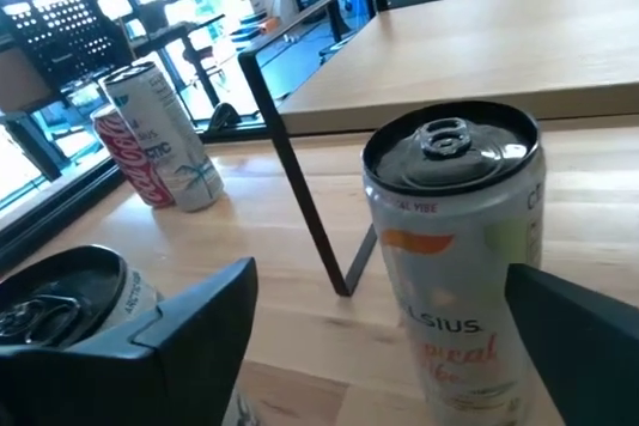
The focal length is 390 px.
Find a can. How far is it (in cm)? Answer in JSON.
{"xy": [138, 90], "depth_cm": 36.1}
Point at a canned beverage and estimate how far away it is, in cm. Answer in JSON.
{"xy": [455, 166], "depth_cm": 11.6}
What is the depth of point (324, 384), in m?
0.237
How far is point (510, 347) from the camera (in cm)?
14.4
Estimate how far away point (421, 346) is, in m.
0.153
